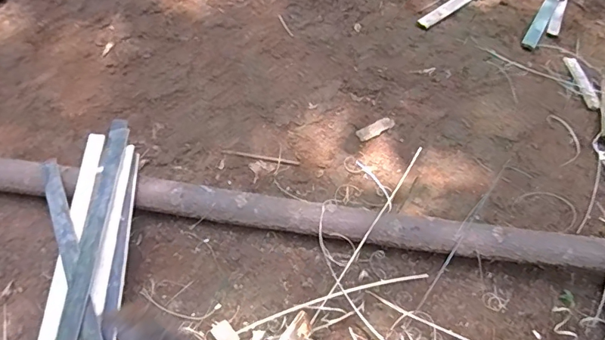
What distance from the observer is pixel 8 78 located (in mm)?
1011

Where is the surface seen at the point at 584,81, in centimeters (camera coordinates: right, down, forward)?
(64.2, -20.1, 102.4)

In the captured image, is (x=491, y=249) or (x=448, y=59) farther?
(x=448, y=59)

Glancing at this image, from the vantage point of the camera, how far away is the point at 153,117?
3.109 feet

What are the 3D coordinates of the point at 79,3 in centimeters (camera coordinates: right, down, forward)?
(-57.2, -42.8, 115.4)

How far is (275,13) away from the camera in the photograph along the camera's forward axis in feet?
3.773

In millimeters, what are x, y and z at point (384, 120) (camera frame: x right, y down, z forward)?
(170, -103, 934)

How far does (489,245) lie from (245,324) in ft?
1.289

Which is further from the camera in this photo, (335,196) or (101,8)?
(101,8)

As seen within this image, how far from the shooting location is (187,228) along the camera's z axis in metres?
0.777

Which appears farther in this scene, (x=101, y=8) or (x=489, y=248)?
(x=101, y=8)

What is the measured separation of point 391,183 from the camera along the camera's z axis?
85.5 centimetres

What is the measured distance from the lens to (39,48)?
3.481 feet

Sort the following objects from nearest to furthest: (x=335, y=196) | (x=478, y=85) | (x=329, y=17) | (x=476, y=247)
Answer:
1. (x=476, y=247)
2. (x=335, y=196)
3. (x=478, y=85)
4. (x=329, y=17)

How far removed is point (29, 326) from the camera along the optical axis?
0.656 m

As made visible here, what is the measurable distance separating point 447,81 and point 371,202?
377 mm

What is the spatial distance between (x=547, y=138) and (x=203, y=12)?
851 millimetres

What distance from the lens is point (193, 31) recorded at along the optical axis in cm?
109.8

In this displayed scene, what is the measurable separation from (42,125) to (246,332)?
2.042 feet

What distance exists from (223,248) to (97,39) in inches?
25.92

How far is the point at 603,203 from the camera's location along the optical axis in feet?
2.706

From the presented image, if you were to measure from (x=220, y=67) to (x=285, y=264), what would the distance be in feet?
1.642

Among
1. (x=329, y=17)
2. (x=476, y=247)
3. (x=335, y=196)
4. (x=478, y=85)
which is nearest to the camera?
(x=476, y=247)
